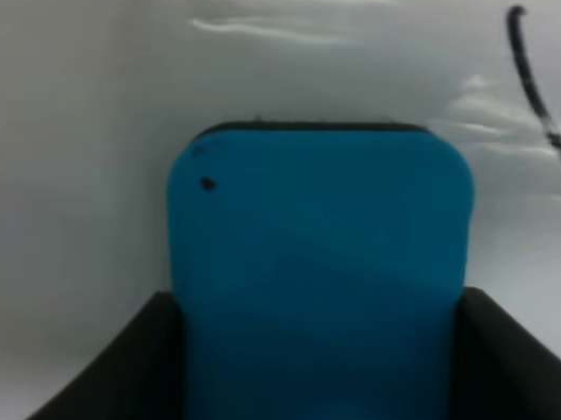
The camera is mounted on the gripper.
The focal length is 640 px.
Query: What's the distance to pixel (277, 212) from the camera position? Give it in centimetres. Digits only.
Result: 12.2
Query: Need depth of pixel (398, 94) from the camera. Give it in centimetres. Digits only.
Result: 14.2
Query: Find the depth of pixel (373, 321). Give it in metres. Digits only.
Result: 0.127
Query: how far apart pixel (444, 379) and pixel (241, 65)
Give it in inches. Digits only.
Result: 3.1
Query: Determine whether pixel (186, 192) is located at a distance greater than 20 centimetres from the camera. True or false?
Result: False
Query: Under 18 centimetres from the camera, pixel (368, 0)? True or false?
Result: True
